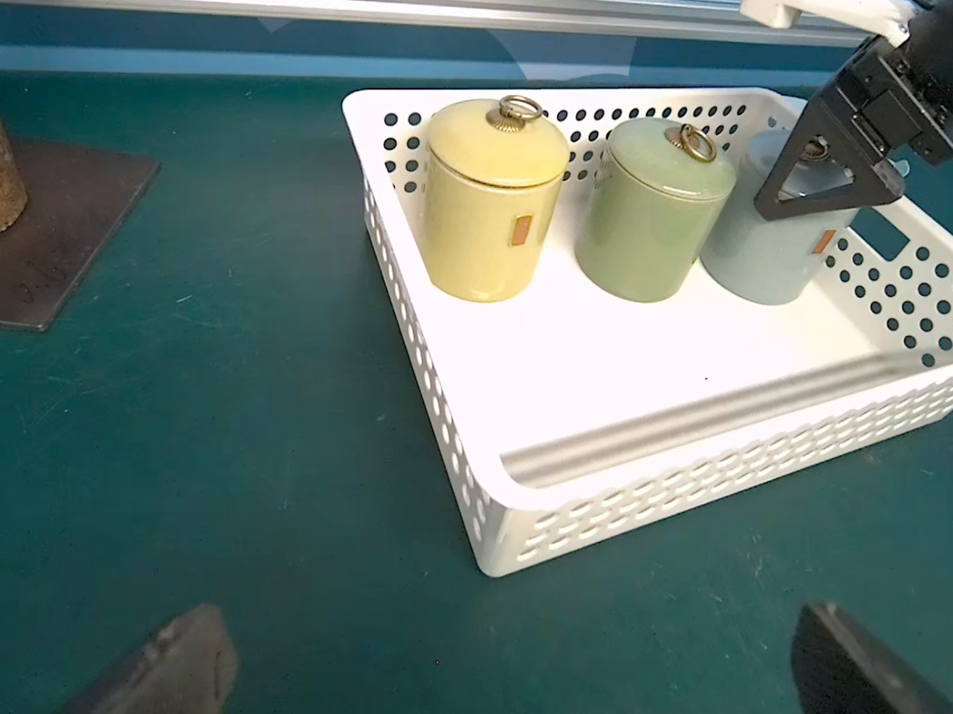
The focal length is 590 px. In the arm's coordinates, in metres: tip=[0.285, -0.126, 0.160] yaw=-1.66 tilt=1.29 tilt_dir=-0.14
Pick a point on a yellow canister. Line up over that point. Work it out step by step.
Yellow canister: pixel (498, 147)
Going straight down, the gripper lands: below the image
Offset right in the image ~ 0.004 m
Offset up in the image ~ 0.229 m
Image right, in the arm's axes = (cos(yaw), sin(yaw)) = (cos(-1.66), sin(-1.66)) = (-0.089, -0.996)
Image up, in the arm's axes = (-sin(yaw), cos(yaw)) = (0.996, -0.089)
Move = offset right * image right + offset up * image up = 0.004 * (-0.089, -0.996) + 0.229 * (0.996, -0.089) = (0.228, -0.024) m
Target = tip + move = (0.285, -0.126) + (0.228, -0.024) = (0.513, -0.150) m
Length of the move = sqrt(0.228**2 + (-0.024)**2) = 0.229 m
Already lined up (within 0.02 m)? 0.229 >= 0.02, so no
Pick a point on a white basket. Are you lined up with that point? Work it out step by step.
White basket: pixel (615, 410)
Going straight down, the gripper lands: below the image
Offset right in the image ~ 0.083 m
Offset up in the image ~ 0.150 m
Image right, in the arm's axes = (cos(yaw), sin(yaw)) = (cos(-1.66), sin(-1.66)) = (-0.089, -0.996)
Image up, in the arm's axes = (-sin(yaw), cos(yaw)) = (0.996, -0.089)
Move = offset right * image right + offset up * image up = 0.083 * (-0.089, -0.996) + 0.150 * (0.996, -0.089) = (0.142, -0.096) m
Target = tip + move = (0.285, -0.126) + (0.142, -0.096) = (0.427, -0.222) m
Length of the move = sqrt(0.142**2 + (-0.096)**2) = 0.171 m
Lined up (within 0.02 m)? 0.171 >= 0.02, so no
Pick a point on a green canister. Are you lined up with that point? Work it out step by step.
Green canister: pixel (662, 177)
Going straight down, the gripper lands: below the image
Offset right in the image ~ 0.095 m
Offset up in the image ~ 0.237 m
Image right, in the arm's axes = (cos(yaw), sin(yaw)) = (cos(-1.66), sin(-1.66)) = (-0.089, -0.996)
Image up, in the arm's axes = (-sin(yaw), cos(yaw)) = (0.996, -0.089)
Move = offset right * image right + offset up * image up = 0.095 * (-0.089, -0.996) + 0.237 * (0.996, -0.089) = (0.228, -0.116) m
Target = tip + move = (0.285, -0.126) + (0.228, -0.116) = (0.513, -0.242) m
Length of the move = sqrt(0.228**2 + (-0.116)**2) = 0.256 m
Lined up (within 0.02 m)? 0.256 >= 0.02, so no
